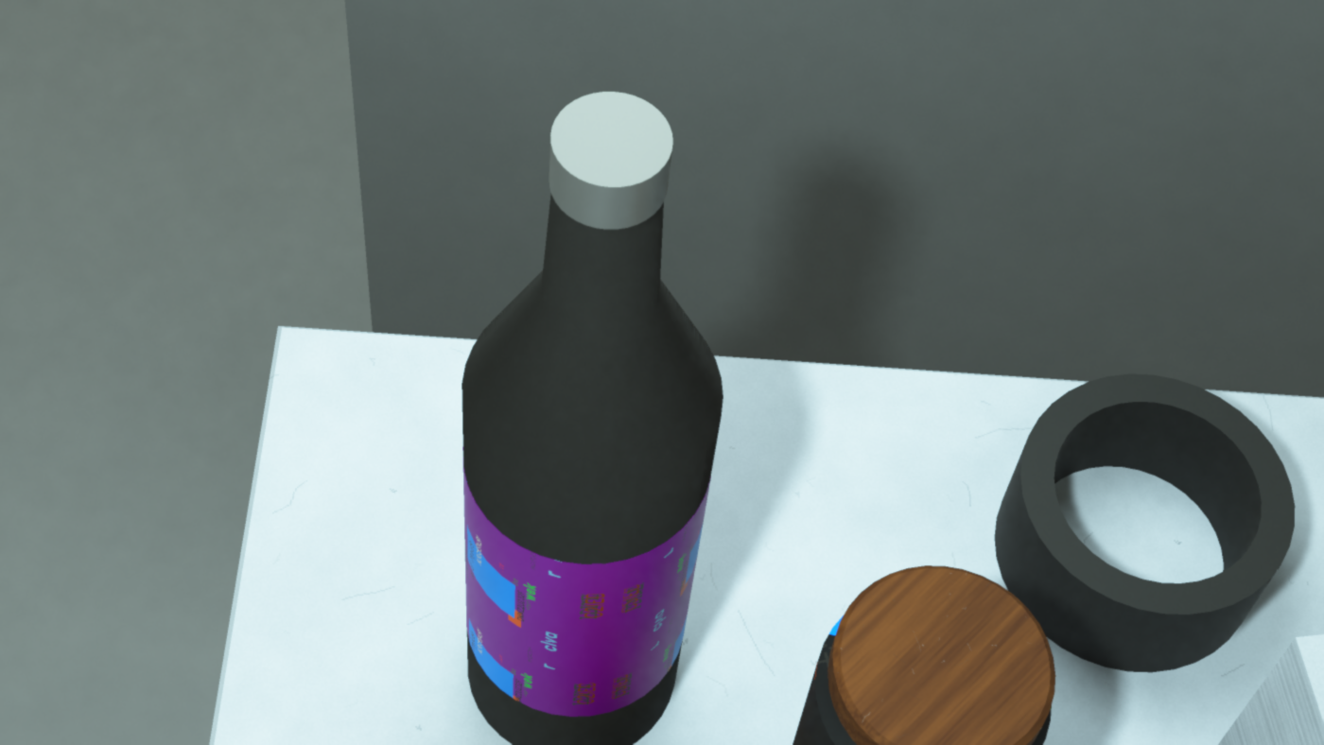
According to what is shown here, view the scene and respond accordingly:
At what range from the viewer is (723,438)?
0.83 meters

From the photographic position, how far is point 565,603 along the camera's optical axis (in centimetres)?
64.8

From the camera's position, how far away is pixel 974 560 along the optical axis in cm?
80.7

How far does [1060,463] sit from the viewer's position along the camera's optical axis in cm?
81.1

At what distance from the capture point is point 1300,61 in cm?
108.0

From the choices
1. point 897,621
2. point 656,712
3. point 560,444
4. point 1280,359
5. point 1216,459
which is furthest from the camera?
point 1280,359

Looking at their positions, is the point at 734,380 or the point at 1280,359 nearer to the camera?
the point at 734,380

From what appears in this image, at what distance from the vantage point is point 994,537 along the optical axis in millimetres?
813

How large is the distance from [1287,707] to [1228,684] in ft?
0.77

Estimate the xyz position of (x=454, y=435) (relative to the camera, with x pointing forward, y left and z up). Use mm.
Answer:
(821, 80, -24)

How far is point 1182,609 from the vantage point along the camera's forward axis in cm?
74.7

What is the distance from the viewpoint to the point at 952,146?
3.761ft

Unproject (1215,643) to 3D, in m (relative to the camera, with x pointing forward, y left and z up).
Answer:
(0.782, -0.204, -0.100)

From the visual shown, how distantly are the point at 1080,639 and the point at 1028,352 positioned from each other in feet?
1.80

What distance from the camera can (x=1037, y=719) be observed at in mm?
612

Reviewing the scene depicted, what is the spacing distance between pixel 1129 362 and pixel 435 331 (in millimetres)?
430

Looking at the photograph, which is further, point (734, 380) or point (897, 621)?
point (734, 380)

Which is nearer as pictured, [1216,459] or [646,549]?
[646,549]

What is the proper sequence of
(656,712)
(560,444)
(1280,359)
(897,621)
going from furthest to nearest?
(1280,359) > (656,712) > (897,621) > (560,444)

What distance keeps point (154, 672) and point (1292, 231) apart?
98.1 centimetres

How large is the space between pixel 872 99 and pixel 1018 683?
551 mm

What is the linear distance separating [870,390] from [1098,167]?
1.207 ft

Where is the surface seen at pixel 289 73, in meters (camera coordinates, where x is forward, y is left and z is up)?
(2.069, 0.362, 0.291)
